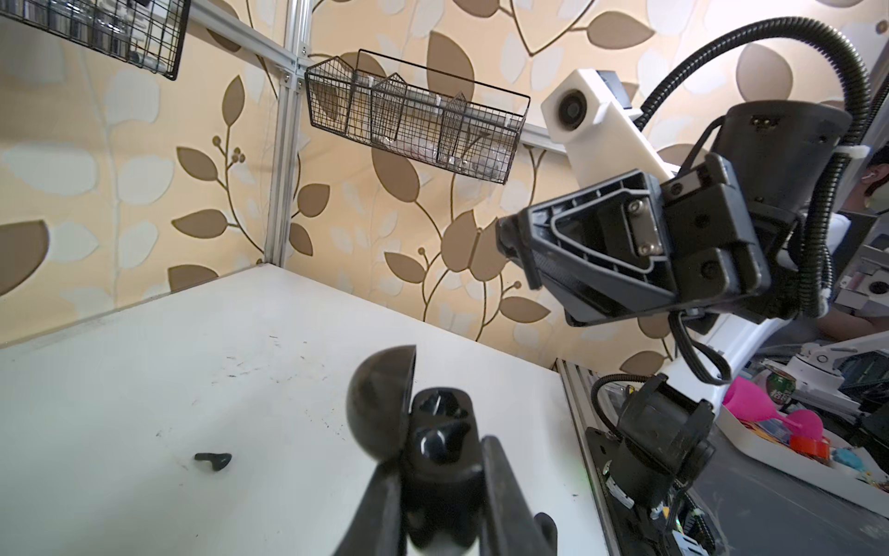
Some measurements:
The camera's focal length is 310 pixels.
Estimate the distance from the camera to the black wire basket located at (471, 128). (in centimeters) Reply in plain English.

In camera coordinates, the black wire basket located at (471, 128) has a depth of 58.7 centimetres.

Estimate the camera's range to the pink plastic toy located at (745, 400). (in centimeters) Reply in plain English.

The camera sees the pink plastic toy located at (745, 400) at a depth of 63.7 centimetres.

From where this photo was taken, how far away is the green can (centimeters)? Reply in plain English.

The green can lies at roughly 68.1 centimetres from the camera.

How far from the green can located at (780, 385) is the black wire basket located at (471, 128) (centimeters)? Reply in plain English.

Between the black wire basket located at (471, 128) and the green can located at (780, 385), the distance is 84.9 centimetres.

